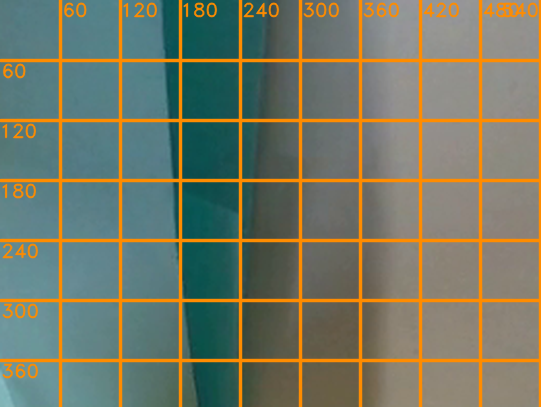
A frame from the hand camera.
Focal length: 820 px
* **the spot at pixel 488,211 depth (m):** 0.069
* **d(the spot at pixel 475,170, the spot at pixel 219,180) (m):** 0.023
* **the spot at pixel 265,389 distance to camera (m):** 0.081
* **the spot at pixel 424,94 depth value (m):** 0.069
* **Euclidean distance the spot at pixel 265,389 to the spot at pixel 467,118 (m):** 0.032
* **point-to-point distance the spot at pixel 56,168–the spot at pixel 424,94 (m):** 0.039
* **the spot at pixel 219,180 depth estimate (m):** 0.078
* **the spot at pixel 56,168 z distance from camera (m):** 0.085
